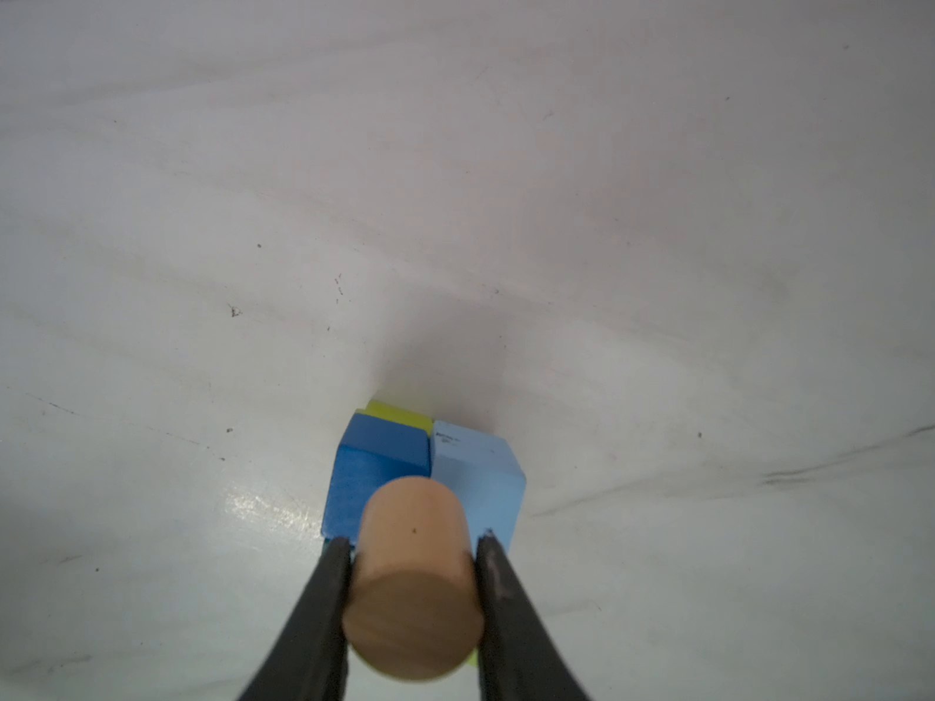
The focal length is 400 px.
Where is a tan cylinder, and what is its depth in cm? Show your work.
Location: (413, 613)
Endpoints: (354, 566), (476, 590)
Apparent size = sqrt((476 - 354)^2 + (590 - 566)^2) = 124 px
True size: about 2.5 cm
Distance from the camera = focal length * true size / apparent size = 400 * 2.5 / 124 = 8.1 cm
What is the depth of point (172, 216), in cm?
17.5
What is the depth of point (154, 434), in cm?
18.8
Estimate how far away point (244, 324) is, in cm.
18.0
